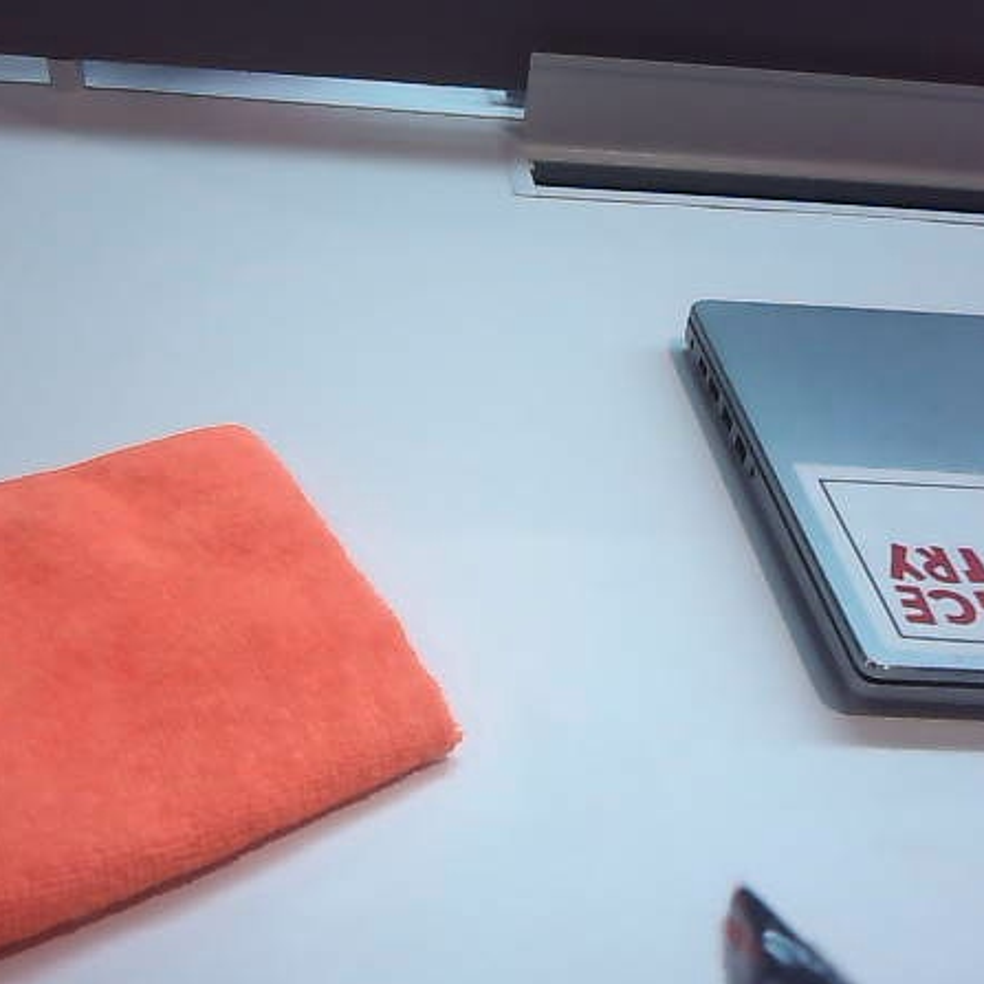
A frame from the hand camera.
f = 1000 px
Input: How close are the fingertips to the closed silver-grey laptop @ (927, 487), distance-wise?
A: 618 millimeters
B: 871 millimeters
C: 311 millimeters
D: 438 millimeters
Output: C: 311 millimeters
Input: How big is the gap between the gripper tips and the orange rag @ (69, 685)?
A: 180 millimeters
B: 271 millimeters
Output: A: 180 millimeters
